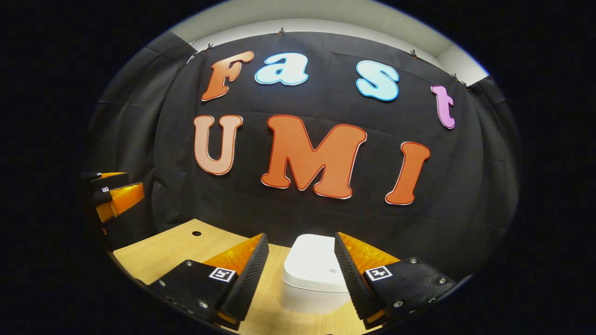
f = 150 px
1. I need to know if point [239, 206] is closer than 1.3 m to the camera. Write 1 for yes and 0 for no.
1
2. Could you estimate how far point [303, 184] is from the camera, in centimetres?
54.1 cm
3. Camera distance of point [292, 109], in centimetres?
50.2 cm
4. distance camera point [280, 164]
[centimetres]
54.1 cm
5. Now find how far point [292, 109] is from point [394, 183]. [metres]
0.494 m
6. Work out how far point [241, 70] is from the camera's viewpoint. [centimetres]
50.6 cm
